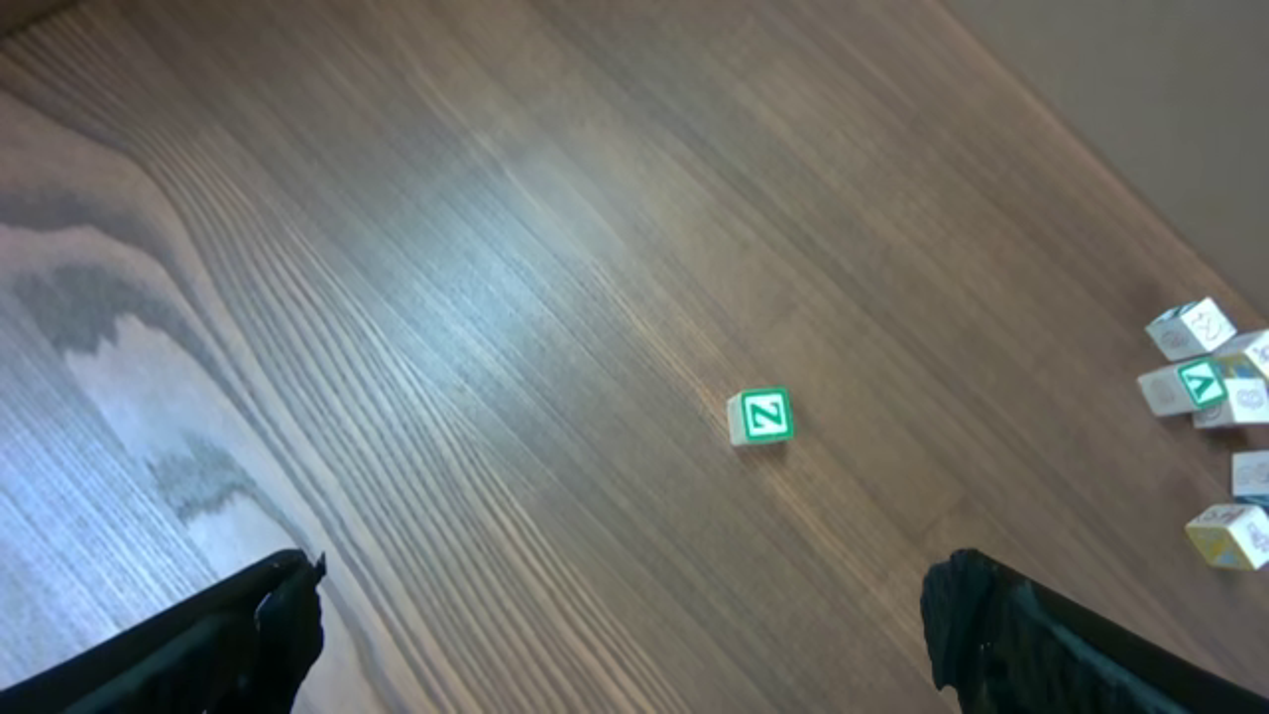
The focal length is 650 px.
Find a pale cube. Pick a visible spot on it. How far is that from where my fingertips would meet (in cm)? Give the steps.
Where the fingertips would meet: pixel (630, 586), depth ≈ 9.5 cm
Pale cube: pixel (1192, 328), depth ≈ 43.7 cm
Ahead = object depth - fingertip depth = 43.7 - 9.5 = 34.2 cm
Right of the fingertips ≈ 38.3 cm
Down from the fingertips ≈ -5.5 cm
Straight-line distance = sqrt(ahead^2 + right^2 + down^2) = sqrt(34.2^2 + 38.3^2 + (-5.5)^2) = 51.6 cm
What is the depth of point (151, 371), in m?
0.377
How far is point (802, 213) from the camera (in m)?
0.456
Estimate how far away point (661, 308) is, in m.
0.425
